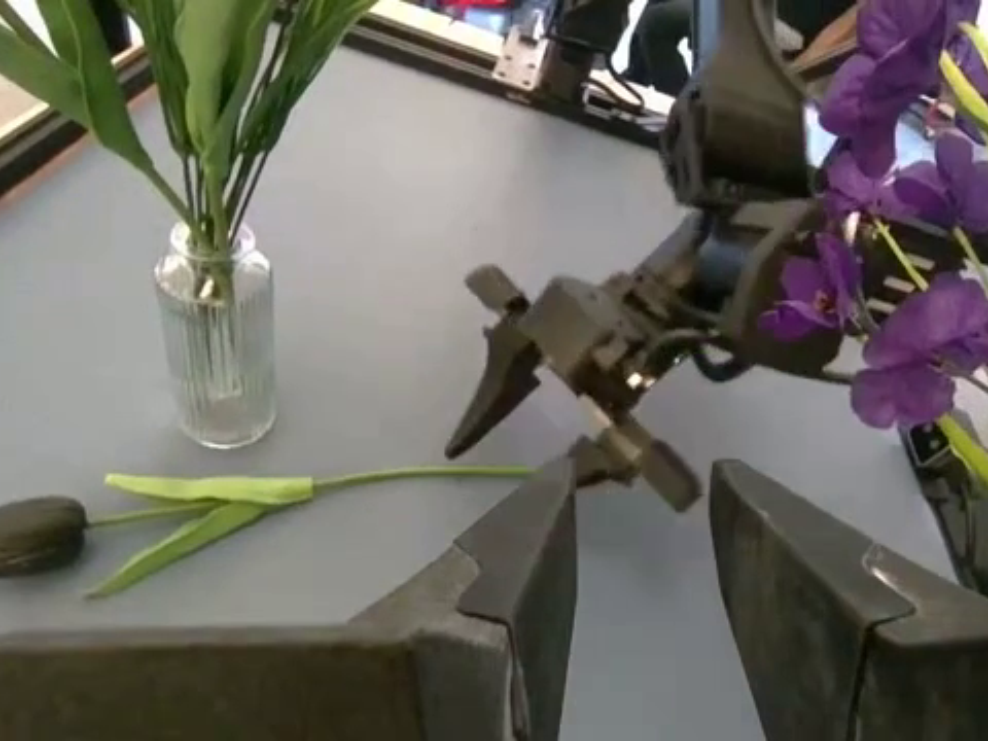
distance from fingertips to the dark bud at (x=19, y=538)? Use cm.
32.7 centimetres
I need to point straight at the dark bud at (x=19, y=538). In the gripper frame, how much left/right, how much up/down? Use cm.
26.4 centimetres to the left, then 11.4 centimetres down
